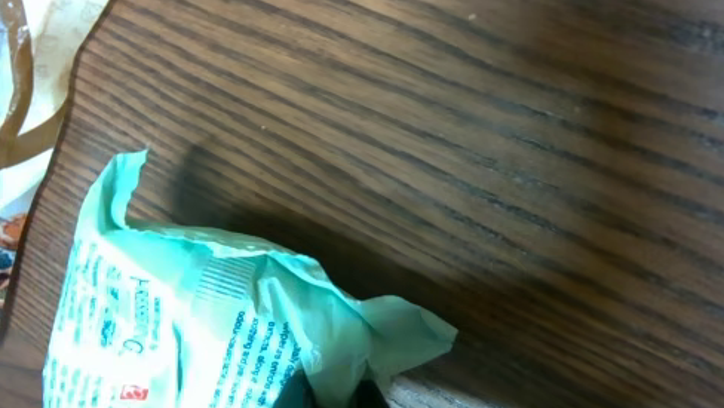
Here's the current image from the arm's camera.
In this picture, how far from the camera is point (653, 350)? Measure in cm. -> 8.2
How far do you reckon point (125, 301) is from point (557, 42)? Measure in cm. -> 9.2
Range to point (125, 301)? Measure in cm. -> 9.3
